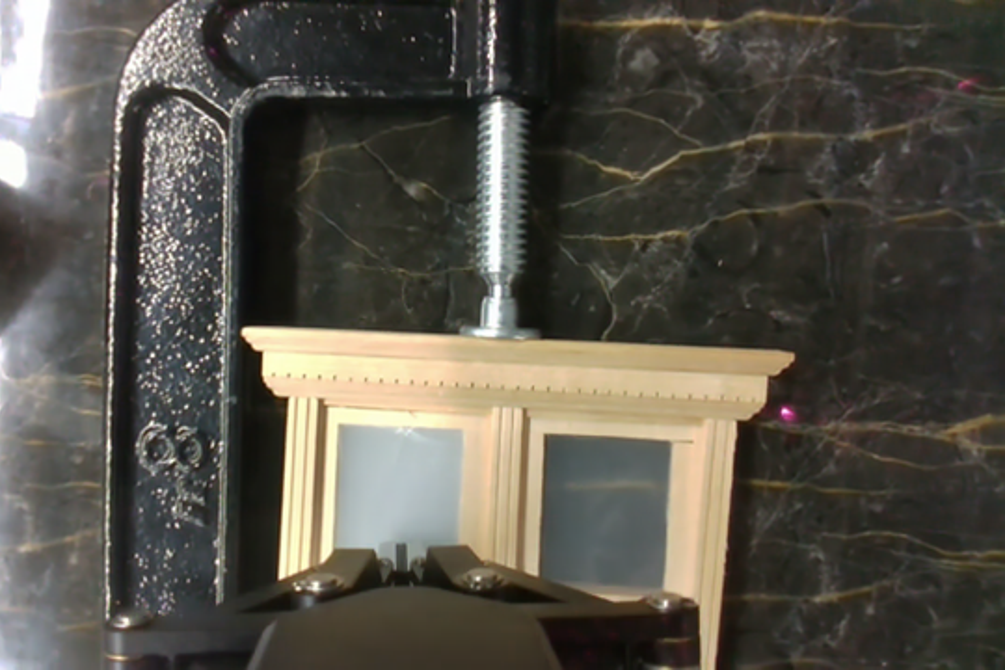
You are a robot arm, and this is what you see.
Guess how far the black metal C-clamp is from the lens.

25.9 centimetres

